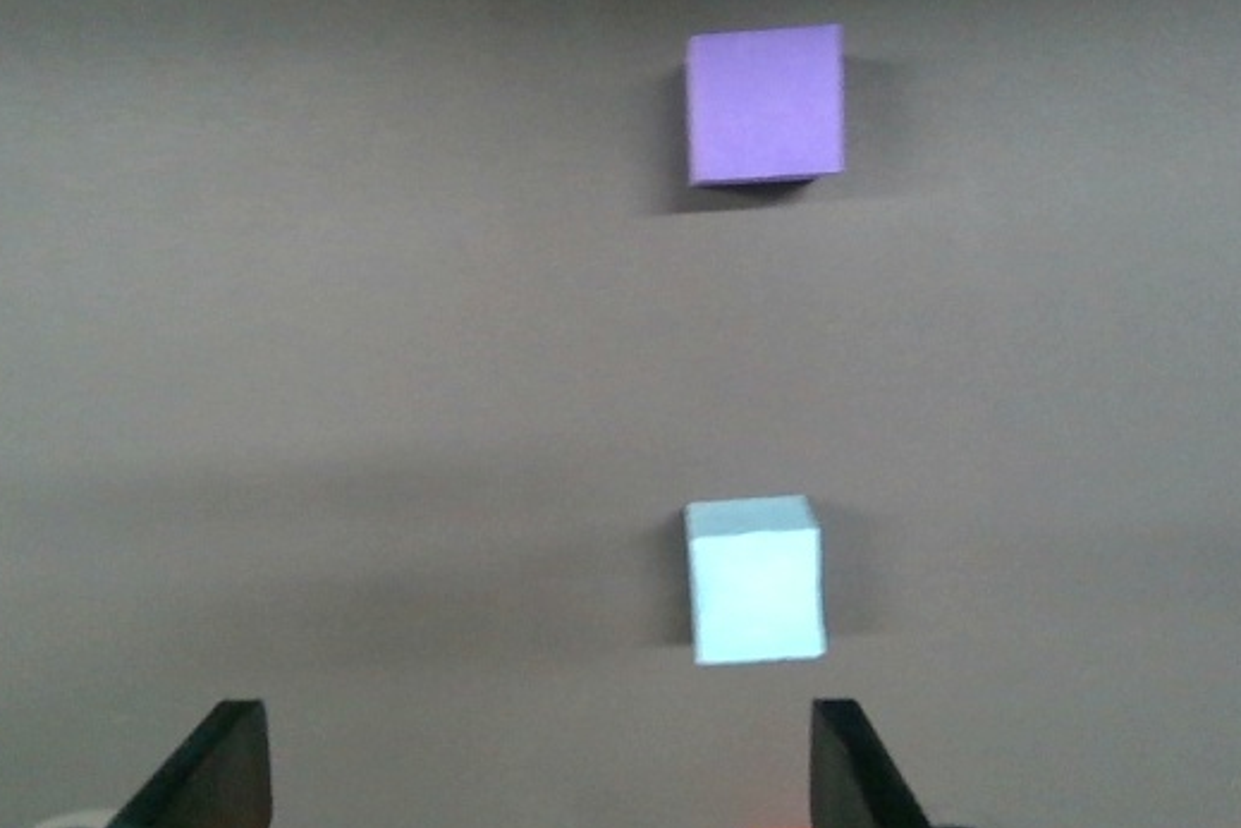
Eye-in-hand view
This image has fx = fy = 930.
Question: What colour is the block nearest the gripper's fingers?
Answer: The block nearest the gripper's fingers is light blue.

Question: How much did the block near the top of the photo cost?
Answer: Can't tell from the photo.

Question: I'm curious how wide the purple block at x=761, y=106 is.
Answer: Roughly 2.6 inches.

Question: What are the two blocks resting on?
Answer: The two blocks are resting on a plain grey surface.

Question: Compute the depth of the blue block at x=754, y=580 in camera coordinates.
Answer: Roughly 16.6 inches.

